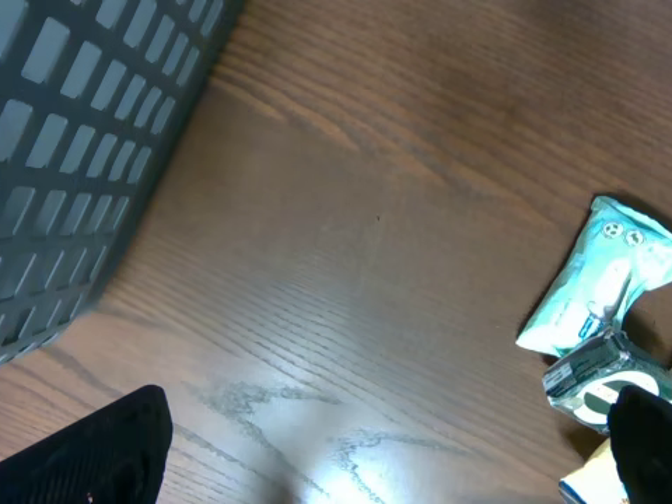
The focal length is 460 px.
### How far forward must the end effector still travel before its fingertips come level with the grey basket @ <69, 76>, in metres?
0.134 metres

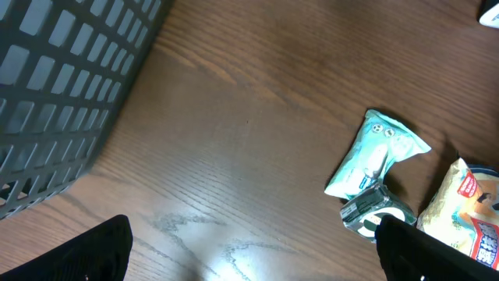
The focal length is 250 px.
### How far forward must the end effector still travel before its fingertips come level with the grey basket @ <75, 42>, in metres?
0.143 metres

